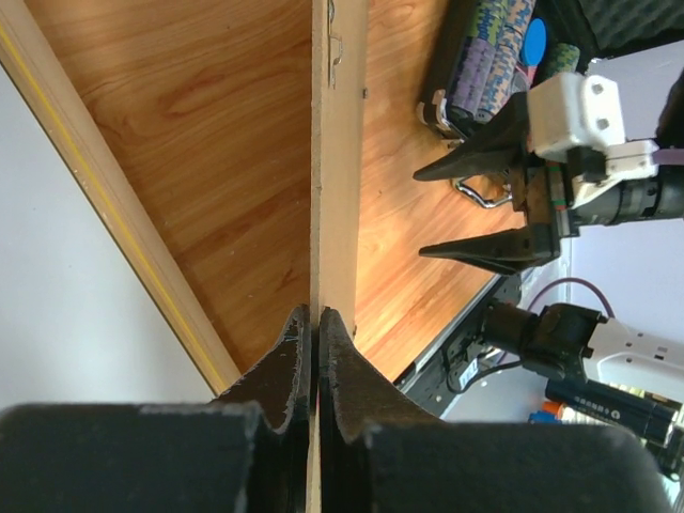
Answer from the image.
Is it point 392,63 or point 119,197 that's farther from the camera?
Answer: point 392,63
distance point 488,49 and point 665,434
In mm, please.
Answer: 622
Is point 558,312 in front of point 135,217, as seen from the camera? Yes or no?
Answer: no
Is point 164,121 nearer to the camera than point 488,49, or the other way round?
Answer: point 164,121
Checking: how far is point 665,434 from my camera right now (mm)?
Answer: 694
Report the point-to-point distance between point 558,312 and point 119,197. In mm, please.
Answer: 520
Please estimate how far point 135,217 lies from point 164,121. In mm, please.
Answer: 61
